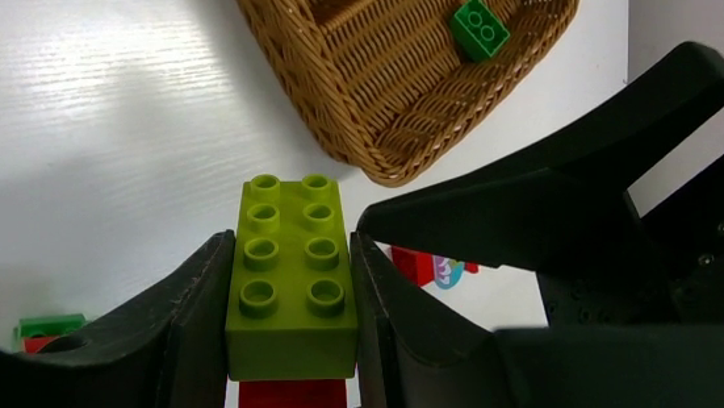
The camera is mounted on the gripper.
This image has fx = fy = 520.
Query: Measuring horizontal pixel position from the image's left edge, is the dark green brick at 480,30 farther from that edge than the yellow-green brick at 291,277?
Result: Yes
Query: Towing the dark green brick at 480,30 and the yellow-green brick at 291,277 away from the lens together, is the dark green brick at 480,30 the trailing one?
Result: No
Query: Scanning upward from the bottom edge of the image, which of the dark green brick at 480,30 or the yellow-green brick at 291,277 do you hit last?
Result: The dark green brick
